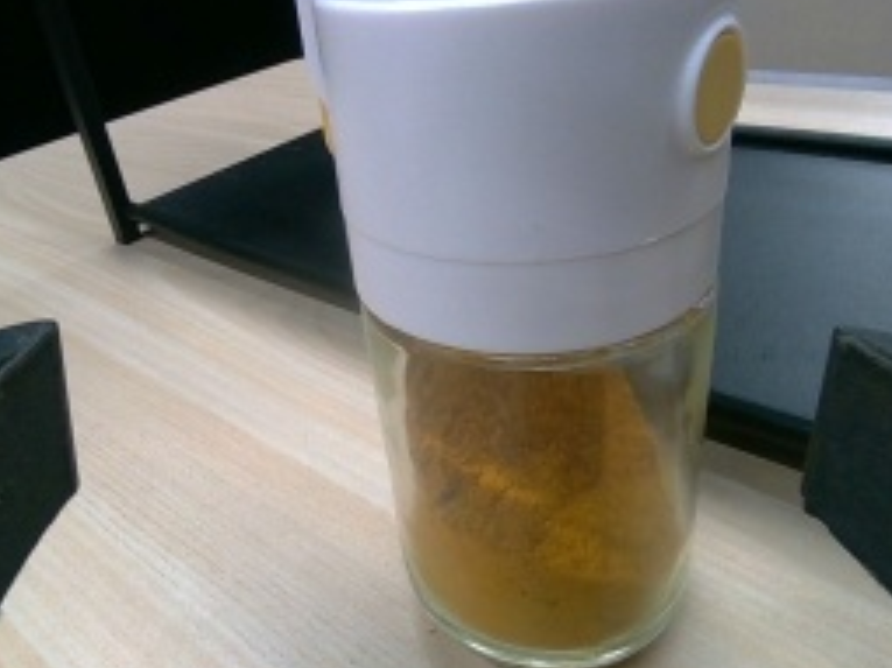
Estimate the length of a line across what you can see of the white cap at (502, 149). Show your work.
Physical size ≈ 5.3 cm
Edge pixels: (338, 166), (728, 127)
Size in pixels = √((728 - 338)² + (166 - 127)²) = 392 px
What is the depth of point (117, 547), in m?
0.196
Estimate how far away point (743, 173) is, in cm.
32.3
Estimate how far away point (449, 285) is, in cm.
10.5
